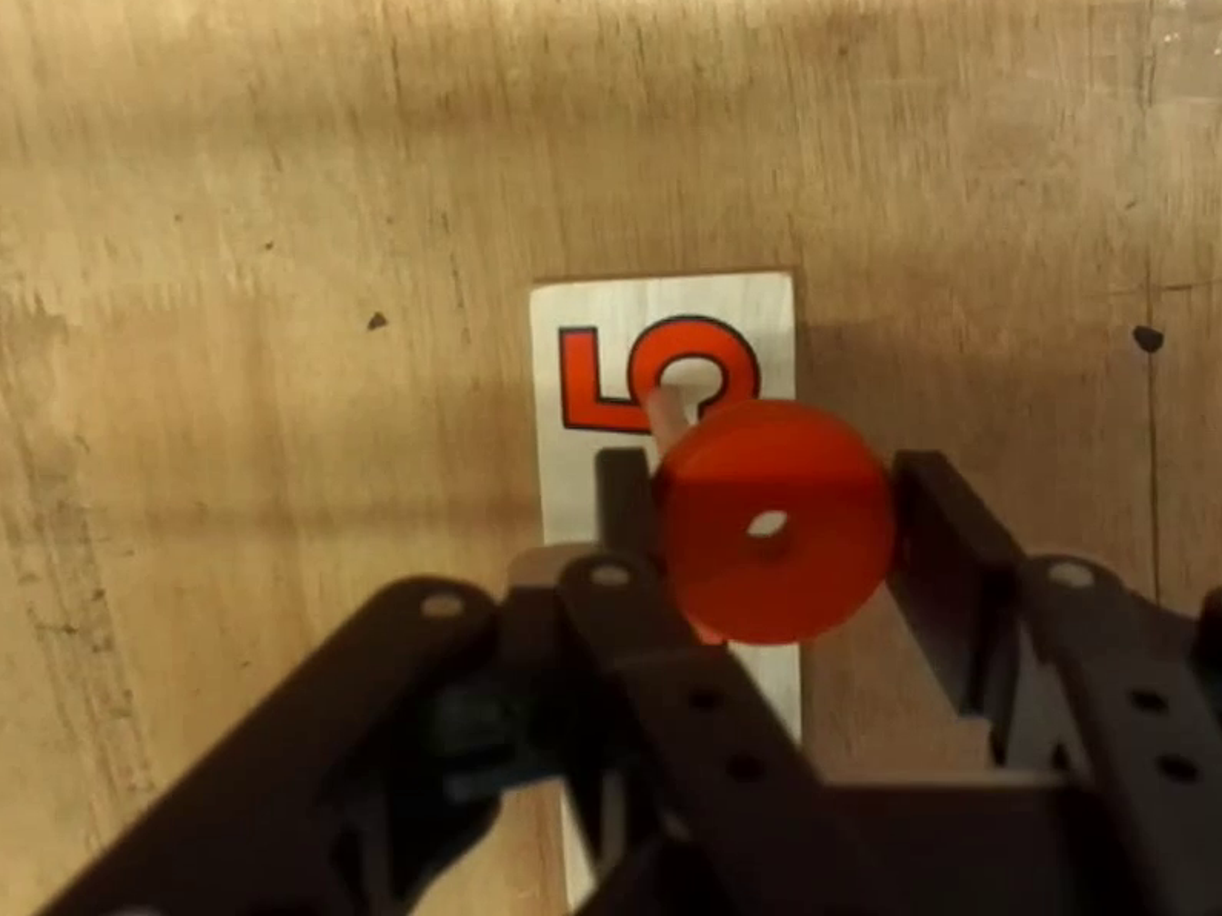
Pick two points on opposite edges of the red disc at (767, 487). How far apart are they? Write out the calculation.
Real span ~ 3.5 cm
Endpoints: (760, 398), (781, 645)
Span in pixels = sqrt((781 - 760)**2 + (645 - 398)**2) = 248 px
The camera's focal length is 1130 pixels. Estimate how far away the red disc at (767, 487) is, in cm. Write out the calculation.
Distance = focal length * real span / span in pixels = 1130 * 3.5 / 248 = 15.9 cm
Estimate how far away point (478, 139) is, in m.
0.233
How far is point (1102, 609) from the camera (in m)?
0.119
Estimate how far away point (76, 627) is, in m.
0.260
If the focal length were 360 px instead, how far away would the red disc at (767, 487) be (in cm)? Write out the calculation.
Distance = focal length * real span / span in pixels = 360 * 3.5 / 248 = 5.1 cm
